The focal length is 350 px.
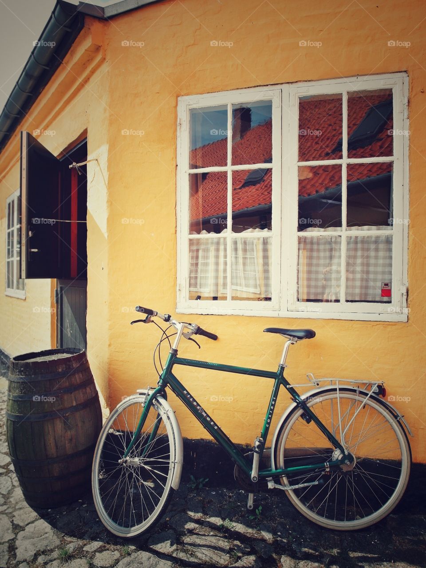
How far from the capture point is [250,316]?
9.67 ft

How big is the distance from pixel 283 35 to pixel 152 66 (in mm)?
1186

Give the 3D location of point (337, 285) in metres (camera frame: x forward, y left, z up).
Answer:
(2.87, -1.03, -0.01)

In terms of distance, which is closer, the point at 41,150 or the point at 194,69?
the point at 194,69

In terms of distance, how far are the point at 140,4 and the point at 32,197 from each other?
2.21m

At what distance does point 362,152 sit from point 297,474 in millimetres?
2593

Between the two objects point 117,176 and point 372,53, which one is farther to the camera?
point 117,176

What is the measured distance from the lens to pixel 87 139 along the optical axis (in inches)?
152

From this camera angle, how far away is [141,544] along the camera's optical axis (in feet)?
7.52

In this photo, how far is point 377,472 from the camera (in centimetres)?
271

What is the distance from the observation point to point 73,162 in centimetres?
466

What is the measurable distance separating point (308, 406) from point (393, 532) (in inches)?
39.9

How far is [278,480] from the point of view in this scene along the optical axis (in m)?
2.56

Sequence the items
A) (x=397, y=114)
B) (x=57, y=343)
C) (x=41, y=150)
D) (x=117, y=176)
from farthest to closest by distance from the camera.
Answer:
1. (x=57, y=343)
2. (x=41, y=150)
3. (x=117, y=176)
4. (x=397, y=114)

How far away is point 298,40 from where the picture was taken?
2838 millimetres

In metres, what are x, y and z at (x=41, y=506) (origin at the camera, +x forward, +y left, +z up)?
(2.62, 1.30, -1.69)

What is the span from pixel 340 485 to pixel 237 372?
4.17 feet

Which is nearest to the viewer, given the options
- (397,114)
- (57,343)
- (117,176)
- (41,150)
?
(397,114)

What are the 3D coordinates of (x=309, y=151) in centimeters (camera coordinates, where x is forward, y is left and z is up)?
(295, -82, 112)

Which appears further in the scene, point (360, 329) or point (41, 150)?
point (41, 150)

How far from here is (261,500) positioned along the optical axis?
2730mm

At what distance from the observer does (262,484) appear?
2.49 meters

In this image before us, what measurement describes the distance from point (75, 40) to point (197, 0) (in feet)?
4.38
